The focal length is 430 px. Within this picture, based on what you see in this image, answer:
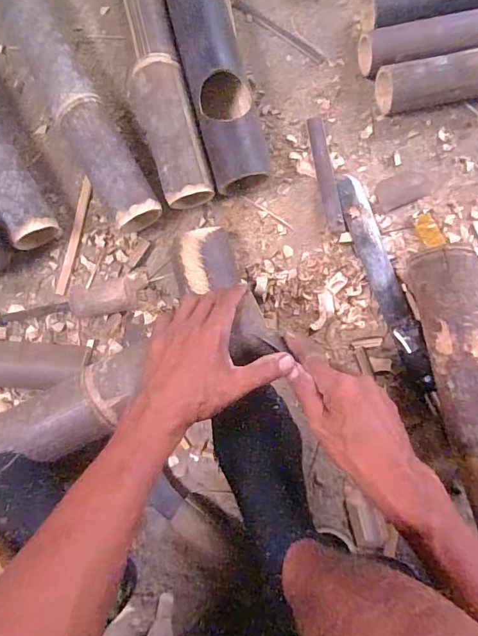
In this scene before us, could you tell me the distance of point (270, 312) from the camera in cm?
58.0

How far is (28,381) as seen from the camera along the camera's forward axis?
22.85 inches

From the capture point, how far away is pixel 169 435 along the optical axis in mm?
384

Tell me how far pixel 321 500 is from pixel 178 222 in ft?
1.325

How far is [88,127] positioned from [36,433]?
36.4cm

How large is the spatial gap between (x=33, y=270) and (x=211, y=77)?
1.133 ft

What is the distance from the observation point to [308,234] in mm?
580

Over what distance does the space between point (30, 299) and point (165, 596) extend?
412 millimetres

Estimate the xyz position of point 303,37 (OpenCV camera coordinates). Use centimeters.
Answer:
(9.2, -40.2, 58.5)

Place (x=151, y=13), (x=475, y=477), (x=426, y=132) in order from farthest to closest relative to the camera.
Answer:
(x=426, y=132), (x=151, y=13), (x=475, y=477)

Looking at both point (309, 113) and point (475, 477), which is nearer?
point (475, 477)

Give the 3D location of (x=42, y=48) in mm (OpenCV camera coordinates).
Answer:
(-248, -341, 507)

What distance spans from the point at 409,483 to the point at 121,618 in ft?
1.348

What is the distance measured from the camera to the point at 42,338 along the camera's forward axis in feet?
1.896

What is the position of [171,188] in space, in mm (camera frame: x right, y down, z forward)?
(-84, -161, 520)

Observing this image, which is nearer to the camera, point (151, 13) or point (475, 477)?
point (475, 477)

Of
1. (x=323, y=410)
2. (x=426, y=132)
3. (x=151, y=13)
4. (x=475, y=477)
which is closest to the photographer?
(x=323, y=410)

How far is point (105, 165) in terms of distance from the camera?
511mm

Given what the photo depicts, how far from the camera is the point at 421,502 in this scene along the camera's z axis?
36.0cm

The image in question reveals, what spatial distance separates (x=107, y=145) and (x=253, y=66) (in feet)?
0.803

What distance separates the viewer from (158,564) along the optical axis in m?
0.568

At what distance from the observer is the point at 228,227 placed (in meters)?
0.580

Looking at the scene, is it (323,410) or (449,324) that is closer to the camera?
(323,410)
